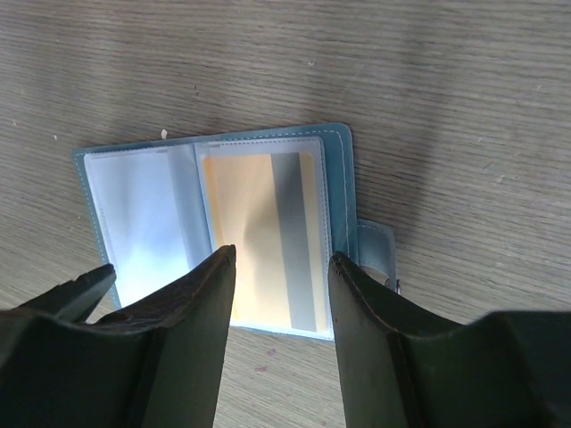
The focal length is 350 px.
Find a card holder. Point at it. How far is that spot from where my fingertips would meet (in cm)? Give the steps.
Where the fingertips would meet: pixel (280, 255), depth ≈ 14.9 cm
Card holder: pixel (270, 192), depth ≈ 15.4 cm
Forward = object depth - fingertip depth = 15.4 - 14.9 = 0.5 cm
Right of the fingertips ≈ -0.4 cm
Down from the fingertips ≈ -2.7 cm
Total distance = √(forward² + right² + down²) = √(0.5² + (-0.4)² + (-2.7)²) = 2.8 cm
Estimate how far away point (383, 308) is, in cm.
8.3
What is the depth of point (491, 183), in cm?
12.7
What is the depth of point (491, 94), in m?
0.119
